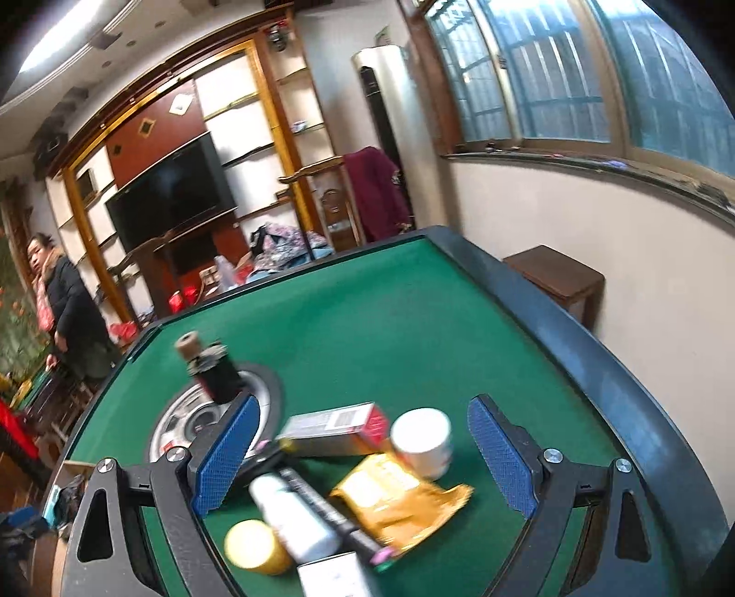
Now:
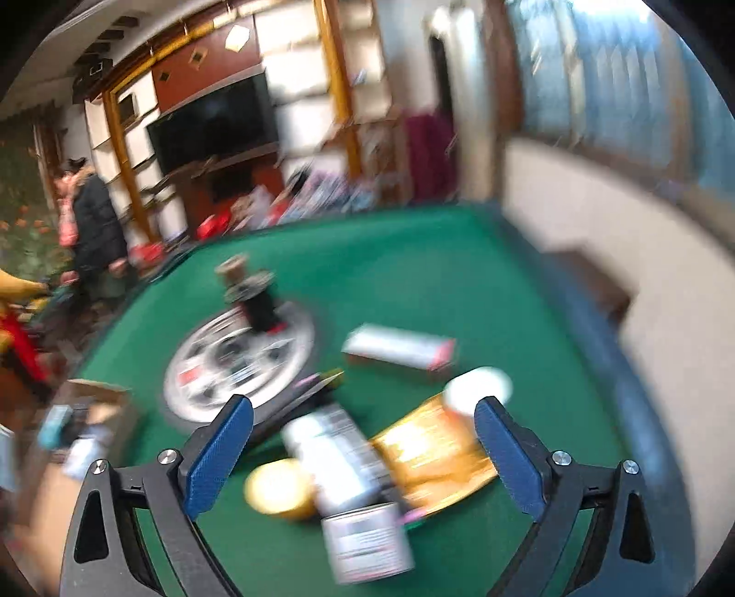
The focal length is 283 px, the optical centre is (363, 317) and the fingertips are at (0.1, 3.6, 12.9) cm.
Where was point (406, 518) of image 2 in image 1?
[377, 559]
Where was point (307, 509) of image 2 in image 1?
[282, 558]
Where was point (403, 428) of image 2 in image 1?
[357, 476]
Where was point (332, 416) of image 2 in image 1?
[292, 472]
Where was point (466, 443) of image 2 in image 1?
[422, 485]
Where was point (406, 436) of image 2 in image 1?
[362, 484]
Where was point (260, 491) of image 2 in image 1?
[236, 547]
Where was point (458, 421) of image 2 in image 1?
[410, 463]
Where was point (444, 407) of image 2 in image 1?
[394, 452]
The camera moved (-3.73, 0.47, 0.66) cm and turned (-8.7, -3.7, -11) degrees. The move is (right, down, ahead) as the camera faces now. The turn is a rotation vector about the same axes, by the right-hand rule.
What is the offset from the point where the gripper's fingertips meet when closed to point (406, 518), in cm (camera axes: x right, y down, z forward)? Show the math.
Match in image 1: (377, 559)
Lens distortion: too large to triangulate
Estimated depth ≈ 13.8 cm
Right of the camera ≈ 2.6 cm
Down from the camera ≈ 12.2 cm
From the fingertips = (right, down, depth) − fingertips = (2.6, 12.2, 13.8) − (0.1, 3.6, 12.9) = (2.5, 8.6, 0.9) cm
Between the fingers? no
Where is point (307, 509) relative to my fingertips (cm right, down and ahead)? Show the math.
Match in image 1: (282, 558)
Lens distortion: too large to triangulate
Estimated depth ≈ 15.6 cm
Right of the camera ≈ -3.8 cm
Down from the camera ≈ 12.9 cm
From the fingertips = (right, down, depth) − fingertips = (-3.8, 12.9, 15.6) − (0.1, 3.6, 12.9) = (-3.9, 9.3, 2.7) cm
Between the fingers? no
